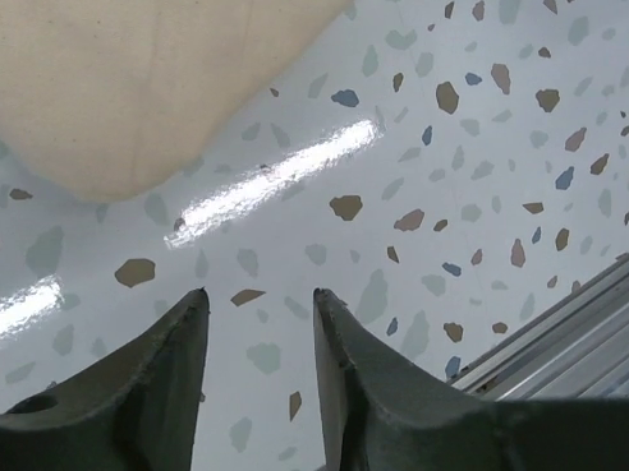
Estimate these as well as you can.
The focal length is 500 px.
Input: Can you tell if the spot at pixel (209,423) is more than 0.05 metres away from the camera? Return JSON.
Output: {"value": true}
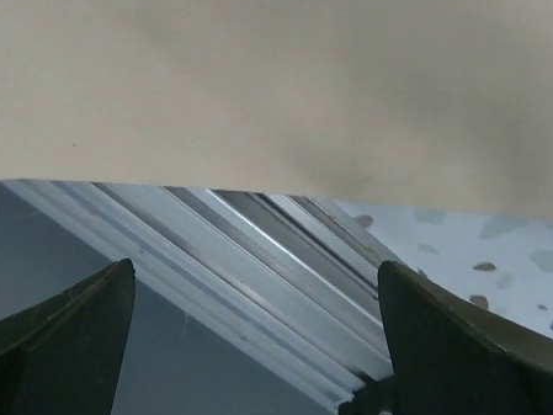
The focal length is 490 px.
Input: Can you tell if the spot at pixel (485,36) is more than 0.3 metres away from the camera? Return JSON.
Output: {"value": false}
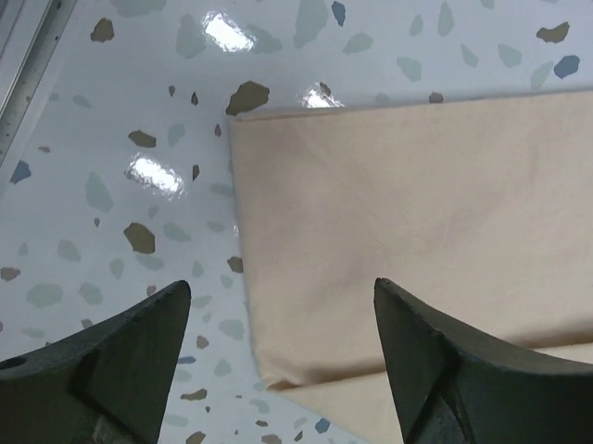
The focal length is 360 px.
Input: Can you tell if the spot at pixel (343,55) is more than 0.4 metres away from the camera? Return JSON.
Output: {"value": false}
